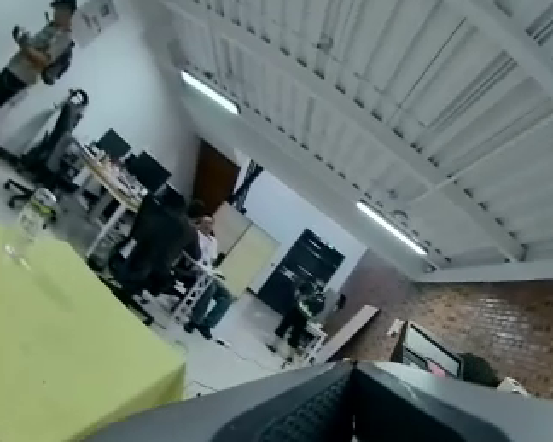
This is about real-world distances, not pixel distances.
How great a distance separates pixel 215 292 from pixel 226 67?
3.647m

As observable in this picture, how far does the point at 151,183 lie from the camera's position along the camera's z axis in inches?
159.21

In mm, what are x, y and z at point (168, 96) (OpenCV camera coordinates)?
(-2430, -2654, 5424)

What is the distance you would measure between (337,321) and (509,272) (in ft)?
18.222

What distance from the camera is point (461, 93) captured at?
5.534 ft

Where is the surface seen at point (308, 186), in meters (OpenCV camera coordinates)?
(0.612, -0.686, 5.130)

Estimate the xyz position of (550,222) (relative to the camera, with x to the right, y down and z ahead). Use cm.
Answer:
(287.6, -2.3, 176.7)

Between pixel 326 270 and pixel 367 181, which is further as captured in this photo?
pixel 326 270

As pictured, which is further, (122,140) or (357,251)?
(357,251)

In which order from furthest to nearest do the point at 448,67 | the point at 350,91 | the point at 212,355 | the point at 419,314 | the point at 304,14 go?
the point at 419,314 → the point at 212,355 → the point at 350,91 → the point at 304,14 → the point at 448,67

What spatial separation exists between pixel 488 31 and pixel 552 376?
269.0cm

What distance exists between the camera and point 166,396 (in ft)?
2.617

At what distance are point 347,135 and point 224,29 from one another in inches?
87.13

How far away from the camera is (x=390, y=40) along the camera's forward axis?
6.037ft

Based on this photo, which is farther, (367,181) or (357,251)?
(357,251)

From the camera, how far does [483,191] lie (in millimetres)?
2296

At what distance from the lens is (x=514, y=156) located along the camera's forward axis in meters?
1.678

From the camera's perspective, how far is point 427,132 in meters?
2.316

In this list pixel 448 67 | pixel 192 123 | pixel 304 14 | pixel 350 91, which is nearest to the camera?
pixel 448 67

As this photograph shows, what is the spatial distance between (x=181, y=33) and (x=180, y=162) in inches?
153.89

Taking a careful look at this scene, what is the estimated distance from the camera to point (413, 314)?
401.1 centimetres

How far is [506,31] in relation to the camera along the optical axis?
0.944m

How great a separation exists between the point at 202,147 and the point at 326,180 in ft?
15.388
